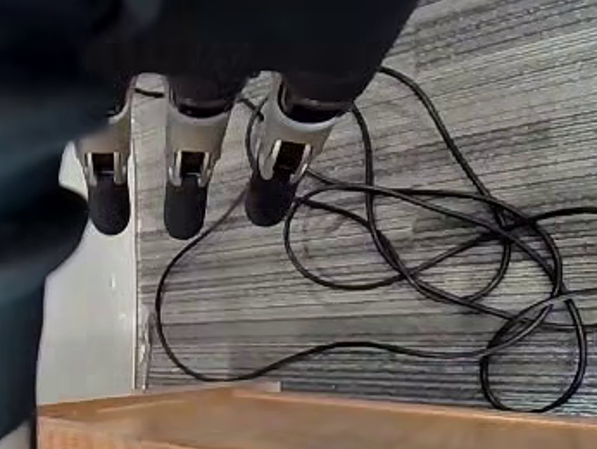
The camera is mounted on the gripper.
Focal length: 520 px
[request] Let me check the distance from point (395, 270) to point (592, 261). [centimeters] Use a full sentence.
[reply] Taking depth into account, point (395, 270) and point (592, 261) are 15.0 centimeters apart.
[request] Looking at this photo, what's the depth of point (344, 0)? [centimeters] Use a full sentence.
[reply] Along the camera's viewing axis, point (344, 0) is 7.1 centimeters out.
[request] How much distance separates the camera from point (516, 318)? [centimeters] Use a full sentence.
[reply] In camera coordinates, point (516, 318) has a depth of 49.2 centimeters.
